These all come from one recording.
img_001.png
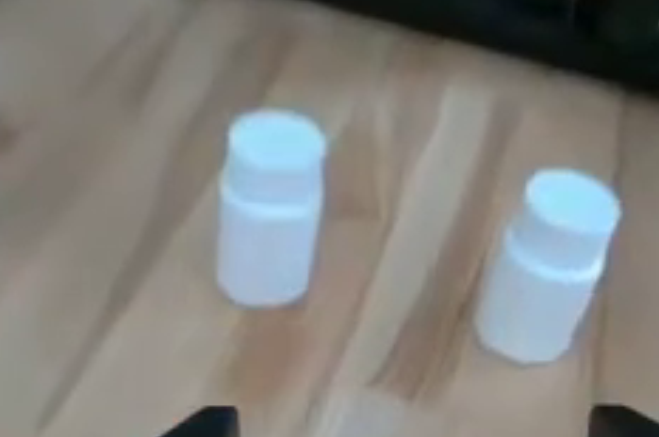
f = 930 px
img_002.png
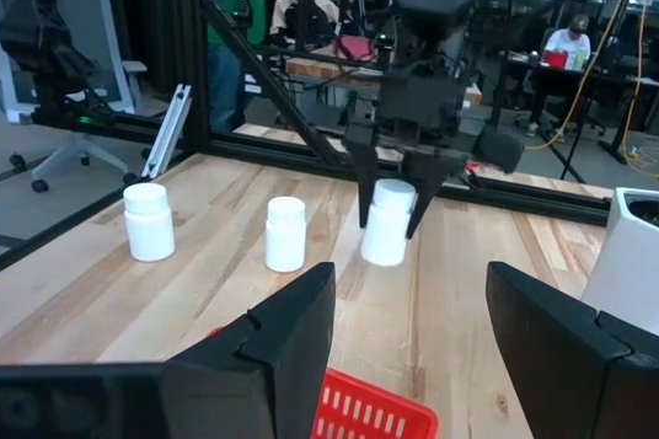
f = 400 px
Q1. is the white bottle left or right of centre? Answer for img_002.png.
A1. left

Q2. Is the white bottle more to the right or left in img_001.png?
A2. right

